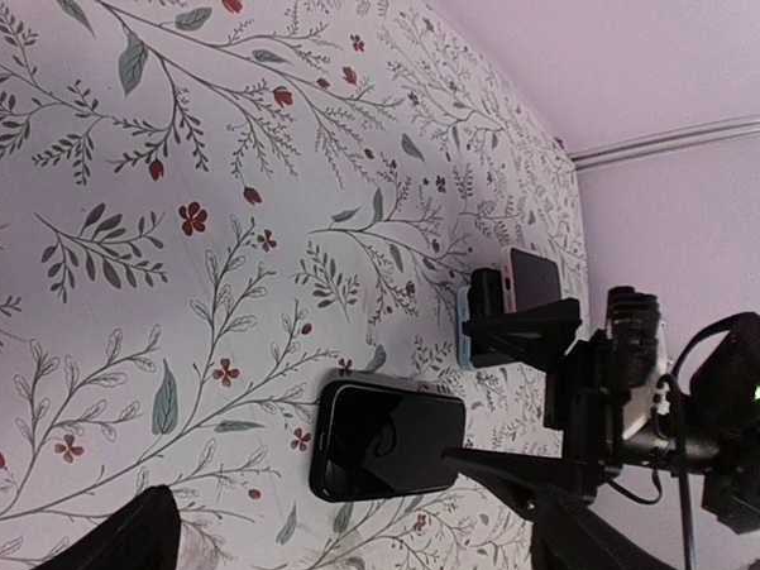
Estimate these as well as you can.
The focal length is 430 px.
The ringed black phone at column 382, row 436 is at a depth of 10.8 in.
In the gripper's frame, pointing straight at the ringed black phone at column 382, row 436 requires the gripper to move down.
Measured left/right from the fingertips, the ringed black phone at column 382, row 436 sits 0.8 in to the right.
